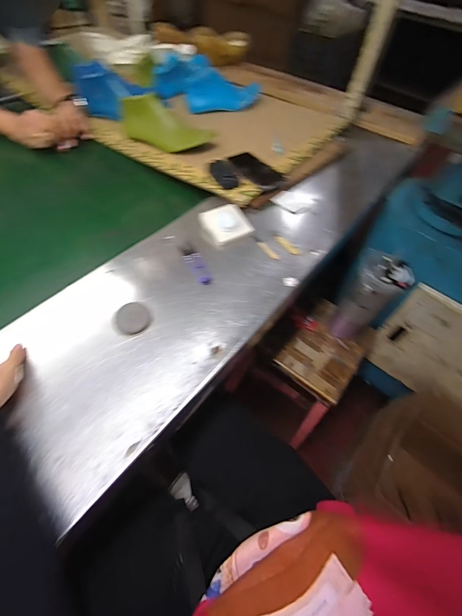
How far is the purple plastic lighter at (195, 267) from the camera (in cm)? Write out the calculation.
Edge pixels: (184, 245), (208, 285)
Real span ≈ 8.7 cm
Apparent span = √((208 - 184)² + (285 - 245)²) = 47 px
Focal length ≈ 280 px
Distance from the camera = focal length × real span / apparent span = 280 × 8.7 / 47 = 51.8 cm
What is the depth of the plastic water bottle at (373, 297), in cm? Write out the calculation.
Edge pixels: (392, 255), (342, 340)
Real span ≈ 23.7 cm
Apparent span = √((392 - 342)² + (340 - 255)²) = 99 px
Distance from the camera = focal length × real span / apparent span = 280 × 23.7 / 99 = 67.0 cm
